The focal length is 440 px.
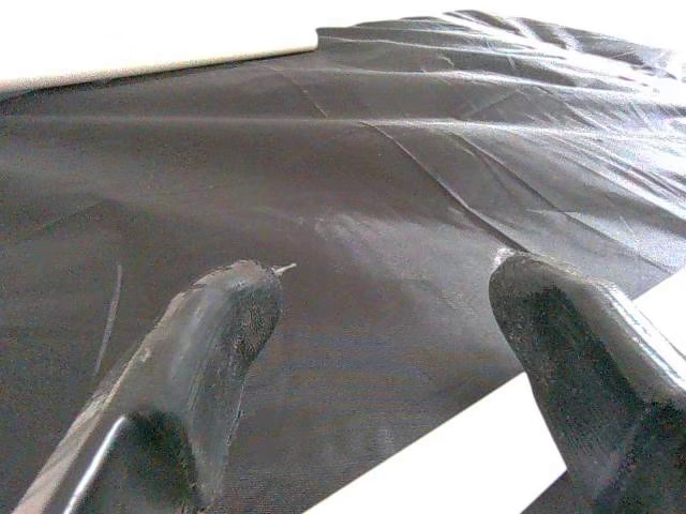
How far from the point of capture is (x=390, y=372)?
20.8 cm

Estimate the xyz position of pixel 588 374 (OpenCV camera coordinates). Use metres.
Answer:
(0.038, 0.019, 0.068)

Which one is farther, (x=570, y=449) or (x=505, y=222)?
(x=505, y=222)

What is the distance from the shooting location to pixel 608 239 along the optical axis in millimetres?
312

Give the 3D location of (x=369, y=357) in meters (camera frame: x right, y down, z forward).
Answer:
(0.011, 0.050, 0.215)

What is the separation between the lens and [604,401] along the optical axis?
0.065 meters

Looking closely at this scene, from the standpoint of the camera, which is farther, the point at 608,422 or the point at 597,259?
the point at 597,259

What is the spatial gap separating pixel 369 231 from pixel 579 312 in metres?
0.232

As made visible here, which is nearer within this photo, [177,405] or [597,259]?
[177,405]

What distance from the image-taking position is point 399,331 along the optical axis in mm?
229

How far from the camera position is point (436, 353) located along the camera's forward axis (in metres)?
0.217

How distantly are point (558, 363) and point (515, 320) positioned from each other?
18 mm

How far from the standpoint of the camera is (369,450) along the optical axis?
177mm

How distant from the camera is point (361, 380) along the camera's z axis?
0.204m

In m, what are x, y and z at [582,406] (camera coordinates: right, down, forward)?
(0.038, 0.024, 0.070)

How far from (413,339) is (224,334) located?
16.5 centimetres

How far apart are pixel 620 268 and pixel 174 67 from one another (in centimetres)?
45.1

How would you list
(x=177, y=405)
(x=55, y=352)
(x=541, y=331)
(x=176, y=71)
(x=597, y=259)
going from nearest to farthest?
(x=177, y=405)
(x=541, y=331)
(x=55, y=352)
(x=597, y=259)
(x=176, y=71)

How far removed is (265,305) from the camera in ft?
0.305

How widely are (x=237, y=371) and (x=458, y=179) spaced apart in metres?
0.299

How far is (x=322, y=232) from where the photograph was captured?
0.292 meters

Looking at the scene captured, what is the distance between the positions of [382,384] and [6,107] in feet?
1.329

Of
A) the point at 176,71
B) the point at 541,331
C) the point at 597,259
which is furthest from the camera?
the point at 176,71
